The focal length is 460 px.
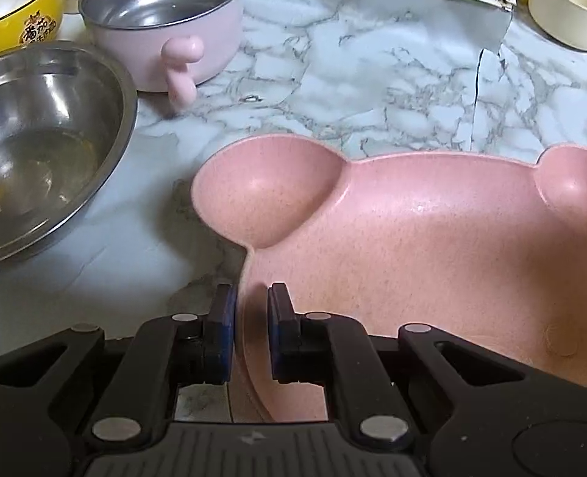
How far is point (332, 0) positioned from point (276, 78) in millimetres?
123

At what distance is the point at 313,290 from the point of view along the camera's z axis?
0.605 feet

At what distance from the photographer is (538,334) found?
19.9cm

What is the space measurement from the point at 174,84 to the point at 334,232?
0.483 ft

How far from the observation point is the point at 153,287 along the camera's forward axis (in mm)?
246

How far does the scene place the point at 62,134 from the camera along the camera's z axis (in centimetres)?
29.6

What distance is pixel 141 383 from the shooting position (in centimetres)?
7.3

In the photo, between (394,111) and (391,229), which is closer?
(391,229)

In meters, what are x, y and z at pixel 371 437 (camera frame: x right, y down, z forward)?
(0.012, 0.029, 0.062)

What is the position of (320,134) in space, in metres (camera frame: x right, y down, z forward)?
(0.019, -0.071, 0.311)

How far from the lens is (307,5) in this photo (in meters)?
0.403

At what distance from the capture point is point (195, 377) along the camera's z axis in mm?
98

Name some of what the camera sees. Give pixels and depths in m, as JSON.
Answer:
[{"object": "pink bear-shaped plate", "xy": [439, 255], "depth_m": 0.205}, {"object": "handle", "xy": [182, 50], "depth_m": 0.243}, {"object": "cream bowl", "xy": [573, 5], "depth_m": 0.354}, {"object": "steel bowl", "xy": [7, 151], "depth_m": 0.286}]

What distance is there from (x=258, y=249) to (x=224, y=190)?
1.29 inches

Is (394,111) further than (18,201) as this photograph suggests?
Yes

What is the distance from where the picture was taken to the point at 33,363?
78mm

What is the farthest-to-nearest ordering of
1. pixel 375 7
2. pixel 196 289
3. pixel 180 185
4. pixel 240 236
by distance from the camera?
pixel 375 7, pixel 180 185, pixel 196 289, pixel 240 236

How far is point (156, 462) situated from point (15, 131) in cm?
31.7
